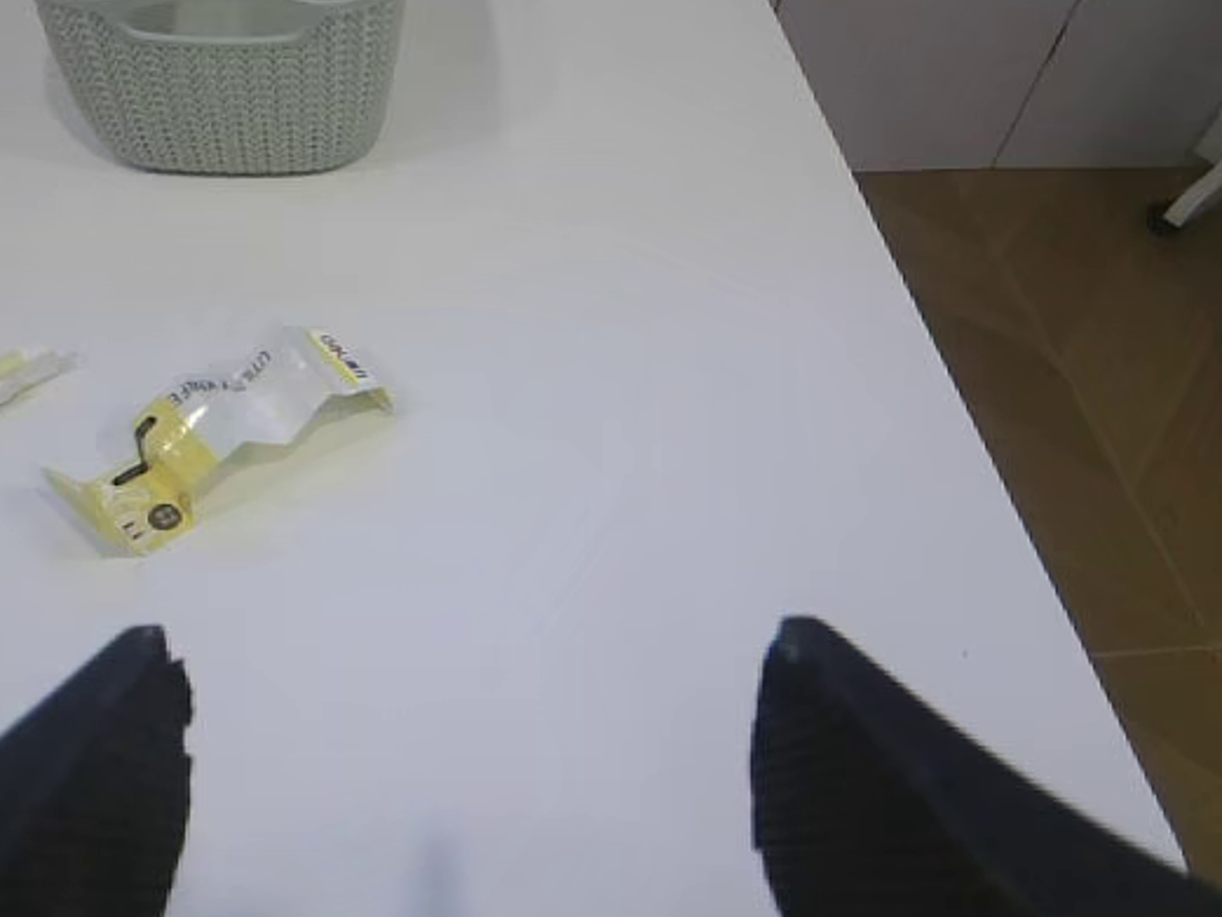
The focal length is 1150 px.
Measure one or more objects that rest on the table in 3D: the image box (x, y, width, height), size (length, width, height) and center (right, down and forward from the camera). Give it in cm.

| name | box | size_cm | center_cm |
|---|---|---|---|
| clear plastic packet | [45, 328, 347, 225] | [11.0, 4.0, 3.1] | [-13.5, -0.7, 38.9] |

